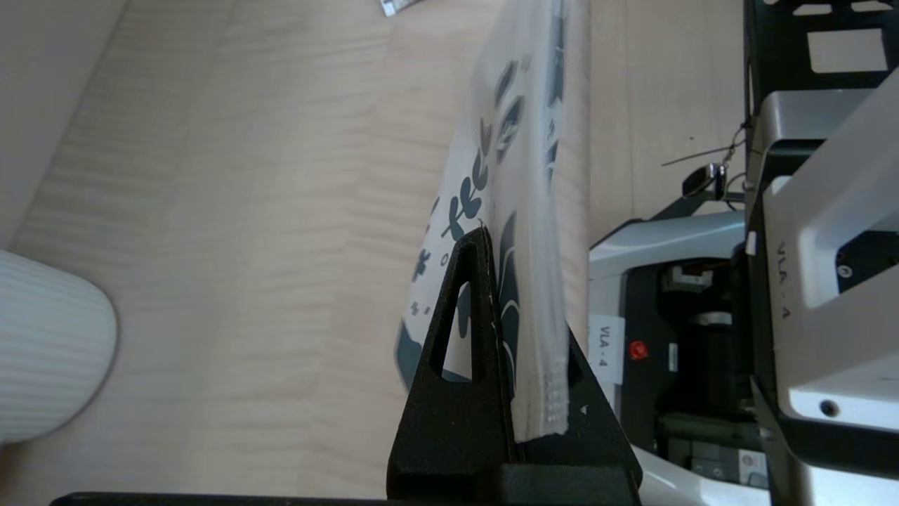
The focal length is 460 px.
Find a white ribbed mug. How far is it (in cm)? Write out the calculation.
Pixel: (57, 315)
Edges: (58, 270), (58, 426)
Span in the image = 426 - 270 = 156 px
Physical span ≈ 8.1 cm
Depth = focal length · physical span / span in the image = 460 · 8.1 / 156 = 23.9 cm
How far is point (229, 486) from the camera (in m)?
0.221
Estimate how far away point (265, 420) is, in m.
0.230
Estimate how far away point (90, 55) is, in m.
0.341
